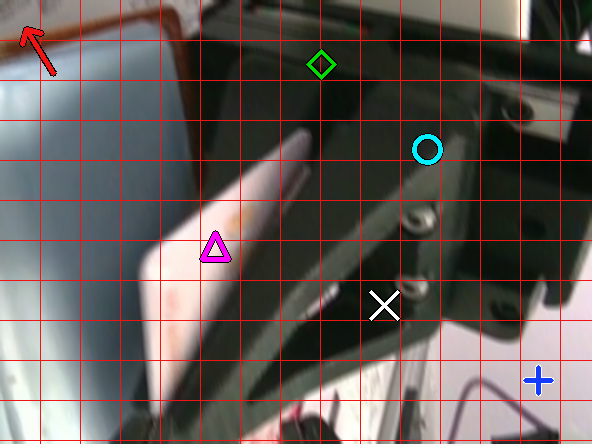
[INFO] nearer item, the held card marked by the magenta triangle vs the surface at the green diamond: The held card marked by the magenta triangle.
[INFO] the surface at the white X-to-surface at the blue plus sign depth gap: 714 mm.
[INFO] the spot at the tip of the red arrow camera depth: 130 mm.
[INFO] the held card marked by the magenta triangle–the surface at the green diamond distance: 50 mm.
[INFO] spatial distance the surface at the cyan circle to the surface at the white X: 46 mm.
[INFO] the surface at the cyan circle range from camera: 130 mm.
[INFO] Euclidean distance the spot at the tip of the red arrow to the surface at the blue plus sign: 852 mm.
